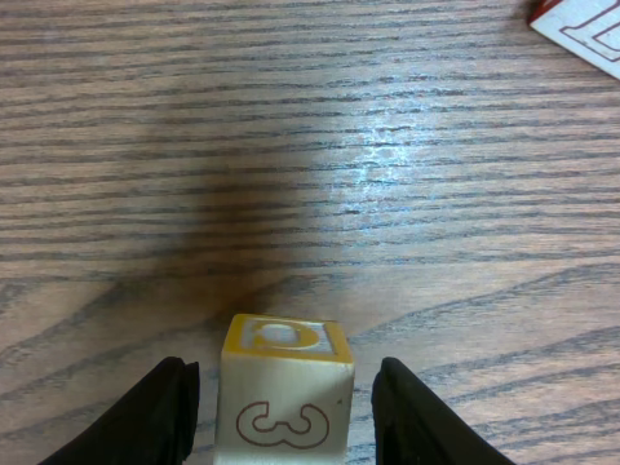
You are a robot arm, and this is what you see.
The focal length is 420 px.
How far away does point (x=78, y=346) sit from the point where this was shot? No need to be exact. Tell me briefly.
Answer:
Estimated at 116 mm.
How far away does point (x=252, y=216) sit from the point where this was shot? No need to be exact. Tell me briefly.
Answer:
Estimated at 116 mm.
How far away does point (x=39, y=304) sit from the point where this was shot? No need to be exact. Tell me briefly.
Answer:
Estimated at 115 mm.
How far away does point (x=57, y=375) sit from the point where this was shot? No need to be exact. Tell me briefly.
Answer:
Estimated at 117 mm.
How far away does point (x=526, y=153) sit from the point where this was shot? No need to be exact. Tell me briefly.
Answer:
Estimated at 119 mm.
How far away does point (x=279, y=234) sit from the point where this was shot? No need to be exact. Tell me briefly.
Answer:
Estimated at 117 mm.
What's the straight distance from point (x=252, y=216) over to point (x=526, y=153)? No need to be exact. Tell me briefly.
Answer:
Looks like 76 mm.
